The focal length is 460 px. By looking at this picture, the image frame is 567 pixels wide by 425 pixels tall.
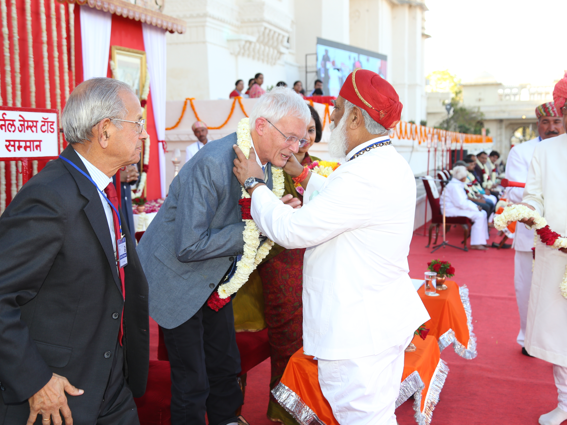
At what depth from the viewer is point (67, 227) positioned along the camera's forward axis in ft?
4.59

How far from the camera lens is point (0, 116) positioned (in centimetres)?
343

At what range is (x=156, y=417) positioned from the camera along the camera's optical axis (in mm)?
2292

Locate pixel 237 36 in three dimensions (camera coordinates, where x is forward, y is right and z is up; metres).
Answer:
(13.37, -1.33, 5.08)

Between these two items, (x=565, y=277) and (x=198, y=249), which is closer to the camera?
(x=198, y=249)

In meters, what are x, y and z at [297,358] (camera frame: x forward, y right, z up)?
(2.40, 0.07, -0.76)

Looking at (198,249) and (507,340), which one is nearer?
(198,249)

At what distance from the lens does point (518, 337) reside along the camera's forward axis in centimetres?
416

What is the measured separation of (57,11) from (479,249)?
8.00m

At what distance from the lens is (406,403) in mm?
3289

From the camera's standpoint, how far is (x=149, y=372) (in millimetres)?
2576

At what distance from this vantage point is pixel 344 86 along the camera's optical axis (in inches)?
79.1

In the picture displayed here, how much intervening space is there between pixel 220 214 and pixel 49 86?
5.02 meters

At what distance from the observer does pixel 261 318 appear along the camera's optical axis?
3092 millimetres

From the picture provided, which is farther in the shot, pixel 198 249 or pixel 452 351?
pixel 452 351

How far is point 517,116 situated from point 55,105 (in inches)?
1356

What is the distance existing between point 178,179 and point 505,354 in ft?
11.2

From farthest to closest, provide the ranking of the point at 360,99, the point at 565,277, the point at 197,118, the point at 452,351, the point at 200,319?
the point at 197,118 > the point at 452,351 > the point at 565,277 > the point at 200,319 > the point at 360,99

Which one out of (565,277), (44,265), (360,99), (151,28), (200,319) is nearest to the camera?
(44,265)

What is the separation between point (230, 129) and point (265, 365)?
22.2 ft

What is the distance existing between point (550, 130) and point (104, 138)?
385cm

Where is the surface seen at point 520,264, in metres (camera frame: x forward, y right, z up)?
(4.04, 2.10, -0.47)

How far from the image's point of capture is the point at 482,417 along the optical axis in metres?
3.06
